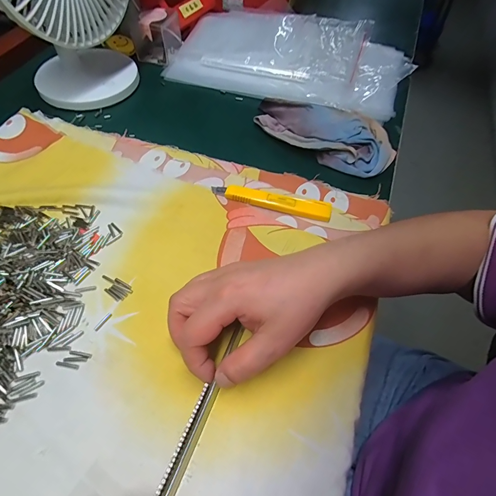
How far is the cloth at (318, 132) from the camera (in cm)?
39.5
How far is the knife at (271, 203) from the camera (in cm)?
33.1
